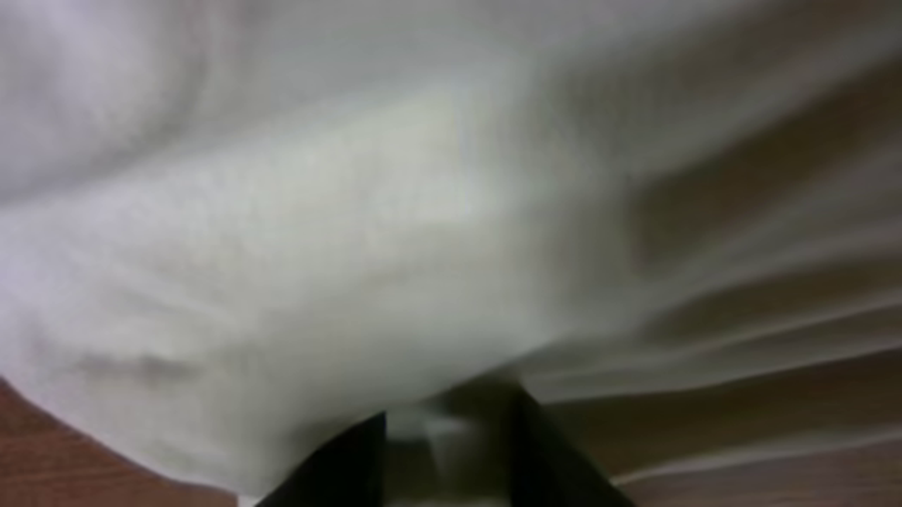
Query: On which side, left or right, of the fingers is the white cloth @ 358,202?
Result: For the white cloth @ 358,202, it's left.
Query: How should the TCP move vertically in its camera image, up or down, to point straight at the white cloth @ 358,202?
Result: Should be up.
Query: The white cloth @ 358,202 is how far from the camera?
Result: It's about 7.1 cm away.
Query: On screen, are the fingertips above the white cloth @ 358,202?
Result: No.
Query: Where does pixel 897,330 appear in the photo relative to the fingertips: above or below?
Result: In the photo, pixel 897,330 is above the fingertips.
